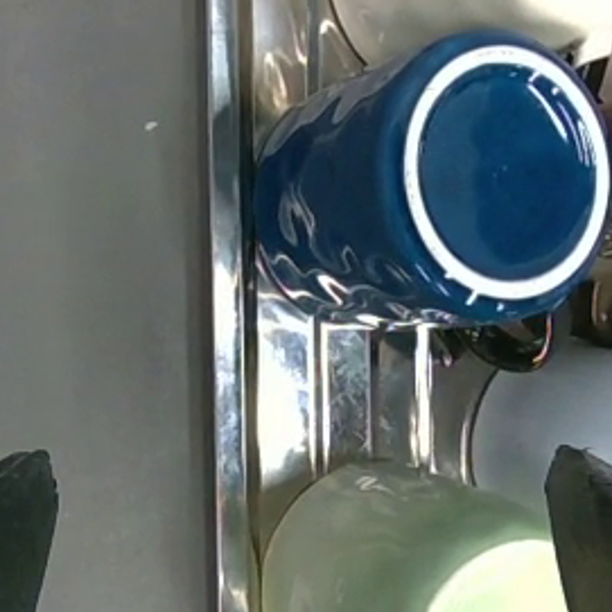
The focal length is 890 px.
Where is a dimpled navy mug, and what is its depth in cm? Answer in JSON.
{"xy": [432, 190], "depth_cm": 23.6}
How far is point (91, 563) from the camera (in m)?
0.288
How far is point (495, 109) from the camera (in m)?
0.244
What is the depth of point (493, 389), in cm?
34.3
